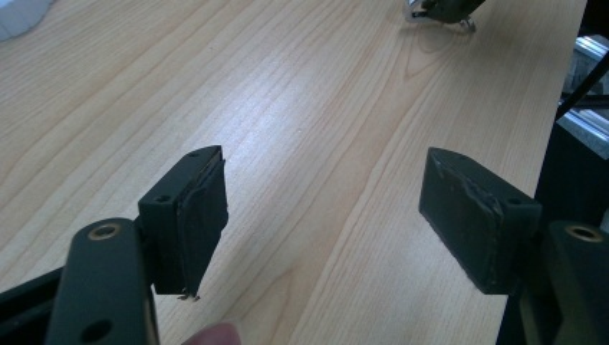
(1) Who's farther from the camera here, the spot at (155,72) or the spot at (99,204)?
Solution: the spot at (155,72)
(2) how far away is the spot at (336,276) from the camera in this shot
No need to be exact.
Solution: 14 cm
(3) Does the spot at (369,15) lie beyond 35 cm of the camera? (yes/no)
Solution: no
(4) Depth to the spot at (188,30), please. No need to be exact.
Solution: 18 cm
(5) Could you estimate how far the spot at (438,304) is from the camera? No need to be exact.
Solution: 15 cm
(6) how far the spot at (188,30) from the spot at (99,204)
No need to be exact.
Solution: 11 cm
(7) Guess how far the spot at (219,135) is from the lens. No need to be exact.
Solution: 16 cm
